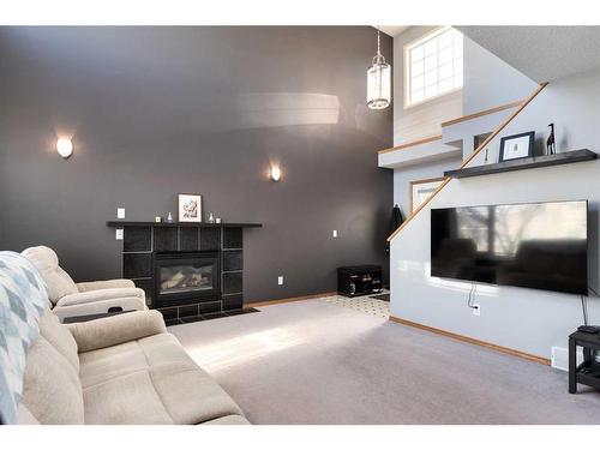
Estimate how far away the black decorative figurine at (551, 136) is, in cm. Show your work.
Edges: (549, 123), (551, 154)
Real size: about 25.9 cm
Apparent size = sqrt((551 - 549)^2 + (154 - 123)^2) = 31 px
Focal length: about 350 px
Distance from the camera = focal length * real size / apparent size = 350 * 25.9 / 31 = 292.4 cm
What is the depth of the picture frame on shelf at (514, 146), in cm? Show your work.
Edges: (499, 150), (534, 143)
Real size: about 32.0 cm
Apparent size = sqrt((534 - 499)^2 + (150 - 143)^2) = 36 px
Distance from the camera = focal length * real size / apparent size = 350 * 32.0 / 36 = 311.1 cm
